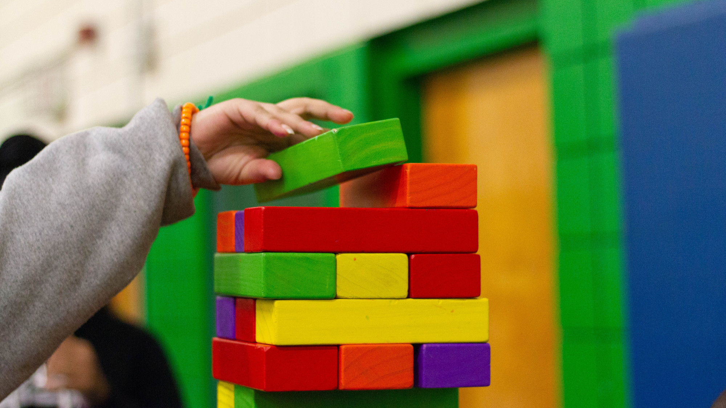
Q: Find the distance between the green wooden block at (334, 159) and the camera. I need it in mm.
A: around 928 millimetres
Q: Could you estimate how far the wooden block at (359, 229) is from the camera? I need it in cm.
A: around 92.9 centimetres
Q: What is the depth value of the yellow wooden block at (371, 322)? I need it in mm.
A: around 926 millimetres
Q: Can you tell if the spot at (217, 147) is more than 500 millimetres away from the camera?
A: yes
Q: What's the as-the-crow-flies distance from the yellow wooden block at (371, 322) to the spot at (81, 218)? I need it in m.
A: around 0.246 metres
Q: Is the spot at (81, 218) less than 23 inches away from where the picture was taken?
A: no
